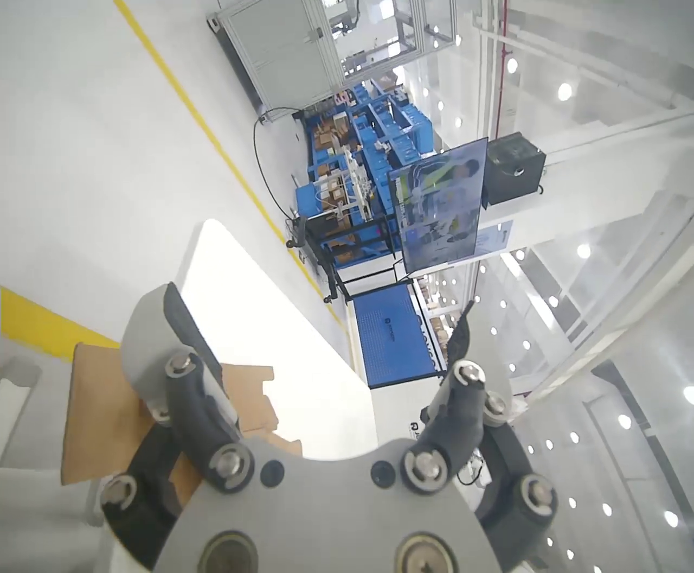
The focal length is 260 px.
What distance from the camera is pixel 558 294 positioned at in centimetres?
454.1

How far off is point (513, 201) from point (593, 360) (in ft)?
10.338

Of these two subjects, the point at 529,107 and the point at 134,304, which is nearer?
the point at 134,304

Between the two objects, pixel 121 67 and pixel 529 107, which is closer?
pixel 121 67

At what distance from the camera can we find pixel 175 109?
1.324 m

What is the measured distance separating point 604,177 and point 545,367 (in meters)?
3.667

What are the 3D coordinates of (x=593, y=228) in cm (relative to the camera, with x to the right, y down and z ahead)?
(405.6, -97.7, 375.1)

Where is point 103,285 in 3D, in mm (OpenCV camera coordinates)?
(-688, -17, 750)

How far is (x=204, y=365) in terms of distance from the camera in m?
0.080

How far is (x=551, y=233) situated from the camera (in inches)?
143.03

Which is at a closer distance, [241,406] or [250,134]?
[241,406]

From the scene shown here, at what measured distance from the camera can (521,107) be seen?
4526 millimetres

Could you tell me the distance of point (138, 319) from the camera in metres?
0.086

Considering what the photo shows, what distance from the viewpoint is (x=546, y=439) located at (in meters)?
5.255

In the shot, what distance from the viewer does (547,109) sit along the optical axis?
4.014 m

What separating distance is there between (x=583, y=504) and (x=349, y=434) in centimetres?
686.7

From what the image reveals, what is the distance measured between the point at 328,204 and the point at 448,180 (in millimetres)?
1396
